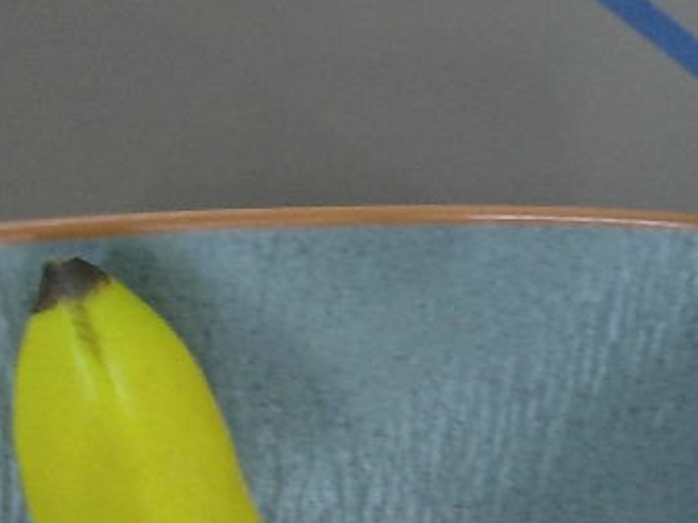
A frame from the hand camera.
the plate at column 478, row 418 or point column 686, row 19 nearer to camera Answer: the plate at column 478, row 418
How far is point column 174, row 273 from the plate at column 478, row 418 in centimeters? Answer: 8.0 cm
Check whether point column 682, row 383 lies at a greater depth than point column 430, row 38. Reply YES or NO. Answer: NO
Between point column 174, row 273 and point column 471, row 185, which is nearer the lens? Answer: point column 174, row 273
Is point column 71, row 304 less than 13 cm from the camera? Reply YES or NO. Answer: NO
Say the depth of point column 333, row 393. [centimeters] Answer: 22.4 cm
